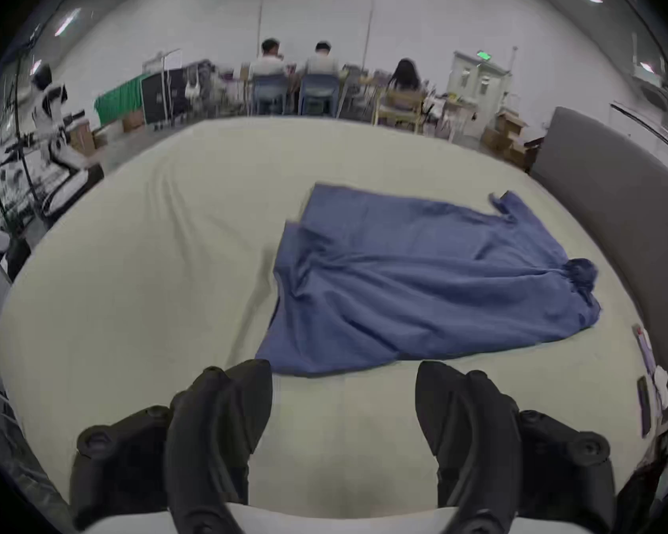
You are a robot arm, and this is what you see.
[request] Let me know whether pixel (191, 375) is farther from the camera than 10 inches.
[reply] No.
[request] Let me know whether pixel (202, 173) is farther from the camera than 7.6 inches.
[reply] Yes.
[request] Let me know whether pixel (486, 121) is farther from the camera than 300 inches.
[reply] No.
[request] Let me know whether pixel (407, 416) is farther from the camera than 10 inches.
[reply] No.
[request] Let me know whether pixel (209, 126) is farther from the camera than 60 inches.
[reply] No.
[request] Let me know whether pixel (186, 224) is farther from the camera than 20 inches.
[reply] No.
